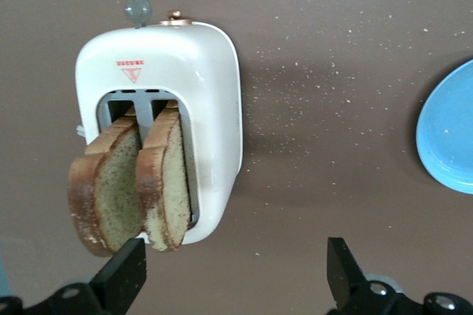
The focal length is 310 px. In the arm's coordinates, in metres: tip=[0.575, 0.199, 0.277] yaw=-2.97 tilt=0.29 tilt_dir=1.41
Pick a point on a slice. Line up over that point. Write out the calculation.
Slice: pixel (161, 180)
Going straight down, the gripper lands at: (268, 100)
Error right in the picture ≈ -0.064 m
Error up in the picture ≈ 0.003 m
Picture right, in the arm's axes = (cos(yaw), sin(yaw)) = (cos(-2.97), sin(-2.97)) = (-0.985, -0.171)
Picture up, in the arm's axes = (-sin(yaw), cos(yaw)) = (0.171, -0.985)
Move = error right × picture right + error up × picture up = -0.064 × (-0.985, -0.171) + 0.003 × (0.171, -0.985) = (0.064, 0.008) m
Goal = tip + move = (0.575, 0.199) + (0.064, 0.008) = (0.639, 0.207) m
Length of the move = √(0.064² + 0.008²) = 0.064 m
Lined up already (within 0.02 m)? 0.064 ≥ 0.02, so no
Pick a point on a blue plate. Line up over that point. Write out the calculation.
Blue plate: pixel (463, 119)
Going straight down, the gripper lands at: (268, 100)
Error right in the picture ≈ 0.261 m
Error up in the picture ≈ -0.024 m
Picture right, in the arm's axes = (cos(yaw), sin(yaw)) = (cos(-2.97), sin(-2.97)) = (-0.985, -0.171)
Picture up, in the arm's axes = (-sin(yaw), cos(yaw)) = (0.171, -0.985)
Move = error right × picture right + error up × picture up = 0.261 × (-0.985, -0.171) + (-0.024) × (0.171, -0.985) = (-0.261, -0.021) m
Goal = tip + move = (0.575, 0.199) + (-0.261, -0.021) = (0.314, 0.178) m
Length of the move = √((-0.261)² + (-0.021)²) = 0.262 m
Lined up already (within 0.02 m)? 0.262 ≥ 0.02, so no
